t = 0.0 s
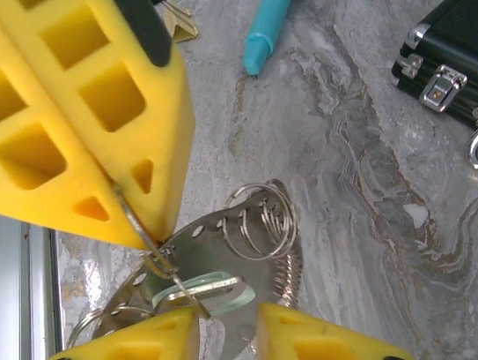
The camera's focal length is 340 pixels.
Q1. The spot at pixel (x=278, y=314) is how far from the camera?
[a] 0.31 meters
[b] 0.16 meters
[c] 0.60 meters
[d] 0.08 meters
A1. [d] 0.08 meters

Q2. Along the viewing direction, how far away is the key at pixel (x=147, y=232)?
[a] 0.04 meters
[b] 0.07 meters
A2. [b] 0.07 meters

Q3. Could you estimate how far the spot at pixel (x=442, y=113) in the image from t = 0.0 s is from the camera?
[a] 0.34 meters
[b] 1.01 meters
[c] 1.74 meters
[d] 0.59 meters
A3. [a] 0.34 meters

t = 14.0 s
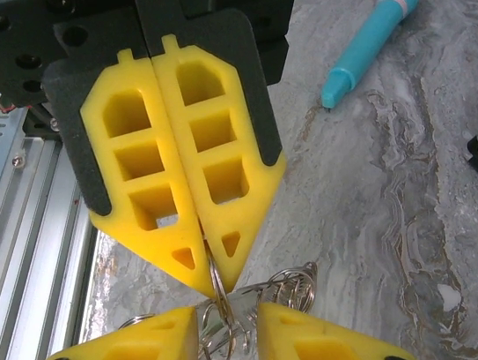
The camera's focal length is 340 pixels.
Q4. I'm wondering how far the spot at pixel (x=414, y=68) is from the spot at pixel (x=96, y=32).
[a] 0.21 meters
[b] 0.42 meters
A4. [b] 0.42 meters

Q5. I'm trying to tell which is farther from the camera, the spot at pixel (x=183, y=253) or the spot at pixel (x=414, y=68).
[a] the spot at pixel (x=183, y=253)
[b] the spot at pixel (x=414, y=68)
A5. [b] the spot at pixel (x=414, y=68)

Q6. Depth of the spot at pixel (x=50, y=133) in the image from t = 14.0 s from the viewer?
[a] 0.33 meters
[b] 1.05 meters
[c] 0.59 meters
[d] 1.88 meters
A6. [a] 0.33 meters

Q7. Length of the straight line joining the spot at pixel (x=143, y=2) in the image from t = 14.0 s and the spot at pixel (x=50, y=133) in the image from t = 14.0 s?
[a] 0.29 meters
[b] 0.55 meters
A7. [a] 0.29 meters

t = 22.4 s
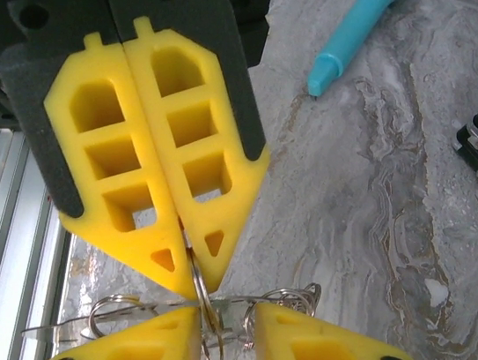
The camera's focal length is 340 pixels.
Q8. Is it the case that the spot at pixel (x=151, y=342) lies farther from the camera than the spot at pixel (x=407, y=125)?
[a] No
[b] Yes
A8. [a] No

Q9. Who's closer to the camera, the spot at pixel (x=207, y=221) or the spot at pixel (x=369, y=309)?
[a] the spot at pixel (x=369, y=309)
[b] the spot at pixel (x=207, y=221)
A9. [b] the spot at pixel (x=207, y=221)

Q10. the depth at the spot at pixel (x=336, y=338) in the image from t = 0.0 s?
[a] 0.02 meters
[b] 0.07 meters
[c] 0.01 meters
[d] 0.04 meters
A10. [b] 0.07 meters

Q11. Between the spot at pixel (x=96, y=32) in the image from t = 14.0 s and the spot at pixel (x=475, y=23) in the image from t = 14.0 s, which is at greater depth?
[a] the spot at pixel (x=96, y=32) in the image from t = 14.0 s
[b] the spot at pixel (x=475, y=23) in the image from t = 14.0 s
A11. [b] the spot at pixel (x=475, y=23) in the image from t = 14.0 s

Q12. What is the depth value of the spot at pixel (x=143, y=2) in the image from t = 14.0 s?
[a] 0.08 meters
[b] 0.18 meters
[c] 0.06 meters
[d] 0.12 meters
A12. [a] 0.08 meters

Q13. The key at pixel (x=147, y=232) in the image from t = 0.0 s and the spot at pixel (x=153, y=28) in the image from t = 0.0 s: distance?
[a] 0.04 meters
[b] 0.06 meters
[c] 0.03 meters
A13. [a] 0.04 meters

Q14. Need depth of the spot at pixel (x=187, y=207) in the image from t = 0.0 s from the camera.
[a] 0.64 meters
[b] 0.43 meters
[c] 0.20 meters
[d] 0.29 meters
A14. [d] 0.29 meters

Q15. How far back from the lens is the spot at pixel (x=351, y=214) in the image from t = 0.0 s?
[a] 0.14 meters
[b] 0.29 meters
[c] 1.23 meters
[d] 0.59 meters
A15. [b] 0.29 meters

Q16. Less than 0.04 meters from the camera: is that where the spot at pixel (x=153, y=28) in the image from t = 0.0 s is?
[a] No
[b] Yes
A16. [a] No

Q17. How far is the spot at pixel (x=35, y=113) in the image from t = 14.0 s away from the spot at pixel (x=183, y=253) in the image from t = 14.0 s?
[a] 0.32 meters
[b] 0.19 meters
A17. [a] 0.32 meters

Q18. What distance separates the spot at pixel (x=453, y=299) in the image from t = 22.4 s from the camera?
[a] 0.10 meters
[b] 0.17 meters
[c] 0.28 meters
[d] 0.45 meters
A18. [c] 0.28 meters

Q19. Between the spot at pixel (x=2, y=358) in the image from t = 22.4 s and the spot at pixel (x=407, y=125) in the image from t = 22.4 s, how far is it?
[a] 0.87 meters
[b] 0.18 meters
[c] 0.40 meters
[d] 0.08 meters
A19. [c] 0.40 meters

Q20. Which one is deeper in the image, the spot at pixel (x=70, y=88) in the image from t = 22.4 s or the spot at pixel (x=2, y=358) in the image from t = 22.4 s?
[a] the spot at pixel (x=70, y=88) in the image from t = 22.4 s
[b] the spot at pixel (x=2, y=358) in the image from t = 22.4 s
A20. [b] the spot at pixel (x=2, y=358) in the image from t = 22.4 s

